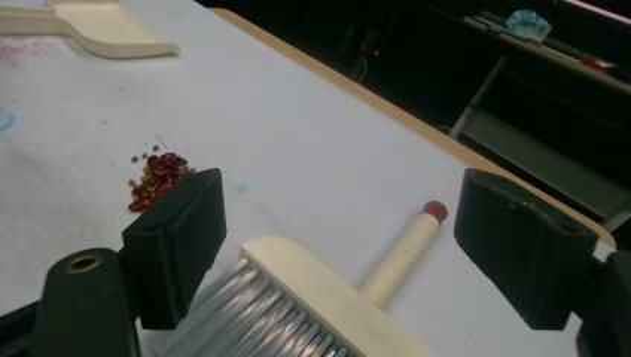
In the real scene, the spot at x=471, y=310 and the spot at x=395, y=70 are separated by 1.81m, point to point.
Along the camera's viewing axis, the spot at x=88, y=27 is 0.41m out.
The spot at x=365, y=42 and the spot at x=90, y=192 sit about 1.83m from each other.
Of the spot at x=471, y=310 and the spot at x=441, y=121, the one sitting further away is the spot at x=441, y=121.
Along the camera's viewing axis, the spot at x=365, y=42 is 1.83m out.
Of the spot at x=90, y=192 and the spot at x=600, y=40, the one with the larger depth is the spot at x=600, y=40.
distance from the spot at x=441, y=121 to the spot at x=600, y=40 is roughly 0.69m
